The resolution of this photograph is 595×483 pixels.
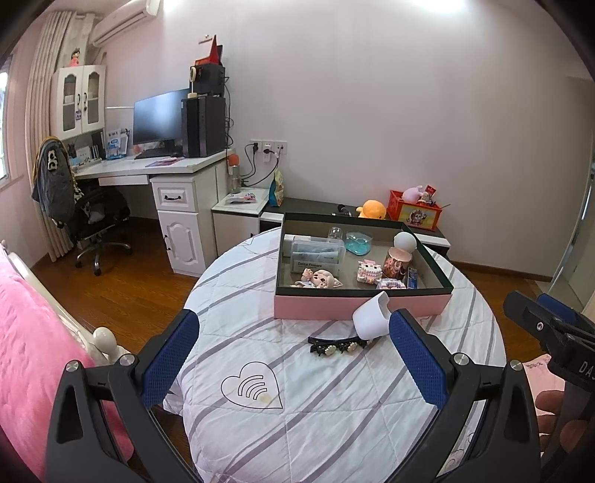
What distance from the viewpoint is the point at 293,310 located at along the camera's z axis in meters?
0.304

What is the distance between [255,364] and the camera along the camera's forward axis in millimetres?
242

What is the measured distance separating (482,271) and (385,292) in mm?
2121

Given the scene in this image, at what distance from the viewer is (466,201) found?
4.441ft

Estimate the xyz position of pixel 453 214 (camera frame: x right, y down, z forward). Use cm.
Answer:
(123.7, -22.9, 142.9)

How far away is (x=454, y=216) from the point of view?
1435 mm

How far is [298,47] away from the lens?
3.435 feet

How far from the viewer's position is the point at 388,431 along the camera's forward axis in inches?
6.60

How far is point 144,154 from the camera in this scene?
1364 mm

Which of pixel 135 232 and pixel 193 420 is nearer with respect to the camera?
pixel 193 420

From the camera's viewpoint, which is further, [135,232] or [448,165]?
[135,232]

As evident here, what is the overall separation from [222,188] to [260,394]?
1370 mm

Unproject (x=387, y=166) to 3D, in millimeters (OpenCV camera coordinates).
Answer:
(630, -518, 1366)

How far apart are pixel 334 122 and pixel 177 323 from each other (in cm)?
147.6

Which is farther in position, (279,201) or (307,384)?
(279,201)

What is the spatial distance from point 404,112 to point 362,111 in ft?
0.924

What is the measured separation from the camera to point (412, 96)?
3.585 feet

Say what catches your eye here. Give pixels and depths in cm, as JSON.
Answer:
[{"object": "round quilted table", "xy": [297, 408], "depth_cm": 19.8}, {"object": "pink box", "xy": [357, 305], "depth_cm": 29.8}]
